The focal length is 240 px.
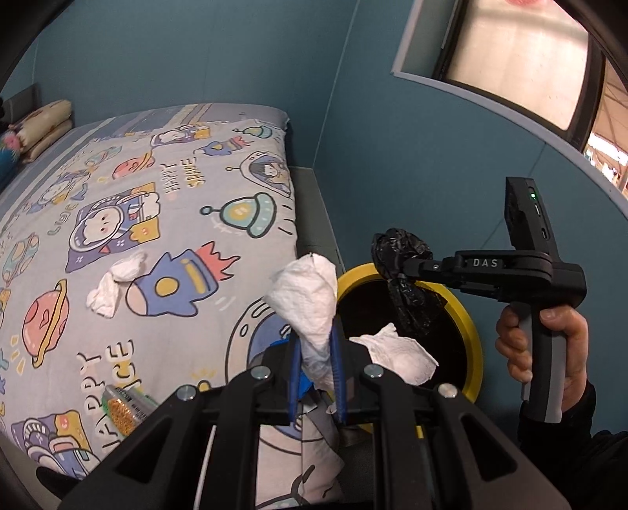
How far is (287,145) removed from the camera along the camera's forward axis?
5.206 ft

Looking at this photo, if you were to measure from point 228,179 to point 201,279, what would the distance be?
1.062ft

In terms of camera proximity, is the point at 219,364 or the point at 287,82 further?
the point at 287,82

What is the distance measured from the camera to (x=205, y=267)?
15.12 inches

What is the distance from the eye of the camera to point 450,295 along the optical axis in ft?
1.195

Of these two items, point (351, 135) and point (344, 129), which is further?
point (344, 129)

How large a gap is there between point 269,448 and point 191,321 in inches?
8.08

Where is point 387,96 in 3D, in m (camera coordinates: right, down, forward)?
(0.276, -0.639, 0.708)

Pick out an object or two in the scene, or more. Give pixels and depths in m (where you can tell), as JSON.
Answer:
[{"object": "crumpled white tissue", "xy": [309, 302], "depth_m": 0.103}, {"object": "cartoon space sheet", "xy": [156, 219], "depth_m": 0.437}, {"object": "yellow-rimmed bin", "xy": [469, 337], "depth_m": 0.320}, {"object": "green snack packet", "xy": [123, 411]}]

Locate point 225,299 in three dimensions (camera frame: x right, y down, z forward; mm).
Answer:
(-136, 50, 351)

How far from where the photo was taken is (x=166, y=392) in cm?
23.3

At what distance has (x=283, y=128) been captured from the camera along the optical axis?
1178 mm

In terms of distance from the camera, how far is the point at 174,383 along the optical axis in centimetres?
24.6

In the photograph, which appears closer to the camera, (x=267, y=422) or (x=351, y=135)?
(x=267, y=422)

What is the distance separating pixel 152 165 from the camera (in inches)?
22.77

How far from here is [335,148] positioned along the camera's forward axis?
4.196 ft

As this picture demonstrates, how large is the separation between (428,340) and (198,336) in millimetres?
387

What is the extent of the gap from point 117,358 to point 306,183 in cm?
153.8
